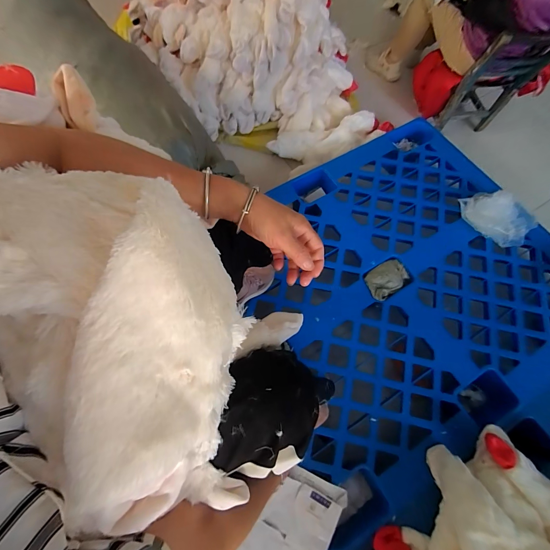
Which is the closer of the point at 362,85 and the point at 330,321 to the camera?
the point at 330,321

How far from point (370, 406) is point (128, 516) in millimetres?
742

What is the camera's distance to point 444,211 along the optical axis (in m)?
1.075

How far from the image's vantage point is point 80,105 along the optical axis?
1.212 ft

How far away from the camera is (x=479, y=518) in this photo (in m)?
0.620

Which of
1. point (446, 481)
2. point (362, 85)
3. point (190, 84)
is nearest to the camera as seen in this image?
point (446, 481)

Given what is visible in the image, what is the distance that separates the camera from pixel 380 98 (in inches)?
61.19

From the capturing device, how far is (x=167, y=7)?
1.202 metres

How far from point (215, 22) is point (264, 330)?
53.53 inches

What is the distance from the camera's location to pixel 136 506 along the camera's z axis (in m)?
0.209

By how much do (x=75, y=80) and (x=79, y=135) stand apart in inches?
3.88

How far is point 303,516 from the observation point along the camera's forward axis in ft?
2.317

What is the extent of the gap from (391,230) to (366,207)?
4.82 inches

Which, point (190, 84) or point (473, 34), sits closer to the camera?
point (473, 34)

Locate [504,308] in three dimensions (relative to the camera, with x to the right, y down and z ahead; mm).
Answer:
(752, 109, 950)

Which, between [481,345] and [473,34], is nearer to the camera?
[481,345]

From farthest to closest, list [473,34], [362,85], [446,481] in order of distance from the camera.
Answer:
[362,85]
[473,34]
[446,481]

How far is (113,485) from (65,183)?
227 mm

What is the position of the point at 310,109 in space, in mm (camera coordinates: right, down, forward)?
(154, -718, 1250)

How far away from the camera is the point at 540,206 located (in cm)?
128.9

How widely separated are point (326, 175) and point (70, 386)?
3.581 feet

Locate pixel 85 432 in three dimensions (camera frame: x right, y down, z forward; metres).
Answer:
(-0.112, 0.093, 0.170)

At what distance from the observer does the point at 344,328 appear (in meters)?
0.897
